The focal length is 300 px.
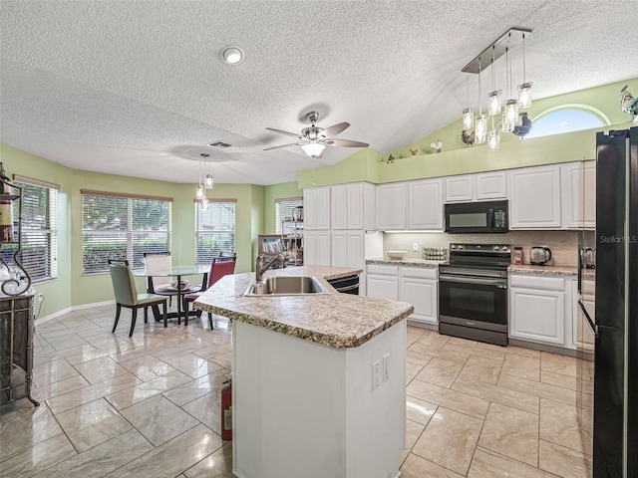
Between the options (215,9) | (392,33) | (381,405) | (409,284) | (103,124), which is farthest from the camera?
(409,284)

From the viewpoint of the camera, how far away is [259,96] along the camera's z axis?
3.09 m

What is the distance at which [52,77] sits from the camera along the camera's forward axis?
2.41 meters

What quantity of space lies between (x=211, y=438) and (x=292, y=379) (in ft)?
3.54

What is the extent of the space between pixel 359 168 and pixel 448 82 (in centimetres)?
164

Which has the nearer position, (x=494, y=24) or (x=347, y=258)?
(x=494, y=24)

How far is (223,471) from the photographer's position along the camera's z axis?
1.66 metres

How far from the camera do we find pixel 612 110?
143 inches

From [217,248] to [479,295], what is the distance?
5.32m

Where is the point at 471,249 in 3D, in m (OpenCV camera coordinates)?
(2.07, 0.14, 4.04)

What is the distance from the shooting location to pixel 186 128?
11.5ft

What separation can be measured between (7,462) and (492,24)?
4.74 meters

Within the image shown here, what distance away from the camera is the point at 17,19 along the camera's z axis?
190 centimetres

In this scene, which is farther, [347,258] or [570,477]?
[347,258]

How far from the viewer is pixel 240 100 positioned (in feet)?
10.2

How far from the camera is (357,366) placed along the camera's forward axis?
1229 millimetres

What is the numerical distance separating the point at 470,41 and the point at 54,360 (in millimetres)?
5303

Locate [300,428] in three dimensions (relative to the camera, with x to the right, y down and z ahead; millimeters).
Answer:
(-82, 841, 1312)

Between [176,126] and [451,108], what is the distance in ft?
12.0

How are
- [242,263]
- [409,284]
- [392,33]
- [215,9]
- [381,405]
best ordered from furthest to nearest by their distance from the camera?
1. [242,263]
2. [409,284]
3. [392,33]
4. [215,9]
5. [381,405]

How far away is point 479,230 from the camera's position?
3.92 m

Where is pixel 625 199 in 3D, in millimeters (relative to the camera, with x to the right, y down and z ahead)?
(1396, -179, 1349)

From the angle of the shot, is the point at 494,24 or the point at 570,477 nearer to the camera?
the point at 570,477
